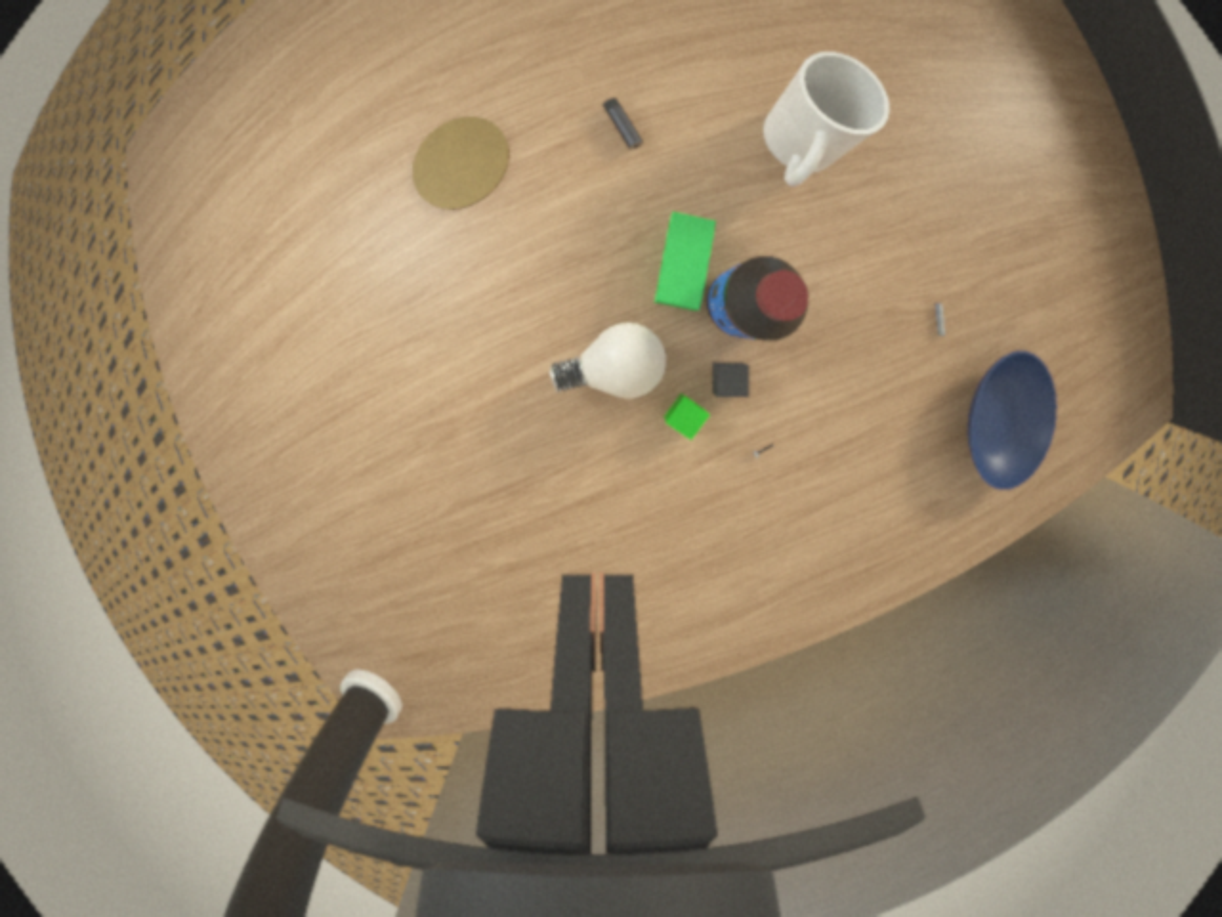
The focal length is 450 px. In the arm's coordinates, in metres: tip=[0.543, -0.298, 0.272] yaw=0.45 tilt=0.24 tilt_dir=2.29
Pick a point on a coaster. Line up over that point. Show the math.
Coaster: at (461, 163)
Going straight down, the gripper lands at: (622, 409)
Gap right in the picture ≈ -0.140 m
Gap up in the picture ≈ 0.227 m
Picture right, in the arm's axes = (cos(yaw), sin(yaw)) = (cos(0.45), sin(0.45)) = (0.900, 0.435)
Picture up, in the arm's axes = (-sin(yaw), cos(yaw)) = (-0.435, 0.900)
Move = gap right × picture right + gap up × picture up = -0.140 × (0.900, 0.435) + 0.227 × (-0.435, 0.900) = (-0.225, 0.143) m
Target = tip + move = (0.543, -0.298) + (-0.225, 0.143) = (0.318, -0.155) m
Distance to move = √((-0.225)² + 0.143²) = 0.267 m
Already lined up (within 0.02 m)? 0.267 ≥ 0.02, so no
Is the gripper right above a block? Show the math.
Block: at (686, 417)
Going straight down, the gripper lands at: (622, 409)
Gap right in the picture ≈ 0.052 m
Gap up in the picture ≈ 0.000 m
Picture right, in the arm's axes = (cos(yaw), sin(yaw)) = (cos(0.45), sin(0.45)) = (0.900, 0.435)
Picture up, in the arm's axes = (-sin(yaw), cos(yaw)) = (-0.435, 0.900)
Move = gap right × picture right + gap up × picture up = 0.052 × (0.900, 0.435) + 0.000 × (-0.435, 0.900) = (0.047, 0.023) m
Target = tip + move = (0.543, -0.298) + (0.047, 0.023) = (0.590, -0.275) m
Distance to move = √(0.047² + 0.023²) = 0.052 m
Lined up (within 0.02 m)? 0.052 ≥ 0.02, so no
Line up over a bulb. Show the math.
Bulb: at (615, 363)
Going straight down, the gripper lands at: (622, 409)
Gap right in the picture ≈ -0.003 m
Gap up in the picture ≈ 0.045 m
Picture right, in the arm's axes = (cos(yaw), sin(yaw)) = (cos(0.45), sin(0.45)) = (0.900, 0.435)
Picture up, in the arm's axes = (-sin(yaw), cos(yaw)) = (-0.435, 0.900)
Move = gap right × picture right + gap up × picture up = -0.003 × (0.900, 0.435) + 0.045 × (-0.435, 0.900) = (-0.022, 0.039) m
Target = tip + move = (0.543, -0.298) + (-0.022, 0.039) = (0.521, -0.259) m
Distance to move = √((-0.022)² + 0.039²) = 0.045 m
Already lined up (within 0.02 m)? 0.045 ≥ 0.02, so no
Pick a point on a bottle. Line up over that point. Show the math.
Bottle: at (758, 298)
Going straight down, the gripper lands at: (622, 409)
Gap right in the picture ≈ 0.085 m
Gap up in the picture ≈ 0.091 m
Picture right, in the arm's axes = (cos(yaw), sin(yaw)) = (cos(0.45), sin(0.45)) = (0.900, 0.435)
Picture up, in the arm's axes = (-sin(yaw), cos(yaw)) = (-0.435, 0.900)
Move = gap right × picture right + gap up × picture up = 0.085 × (0.900, 0.435) + 0.091 × (-0.435, 0.900) = (0.037, 0.119) m
Target = tip + move = (0.543, -0.298) + (0.037, 0.119) = (0.580, -0.179) m
Distance to move = √(0.037² + 0.119²) = 0.125 m
Already lined up (within 0.02 m)? 0.125 ≥ 0.02, so no
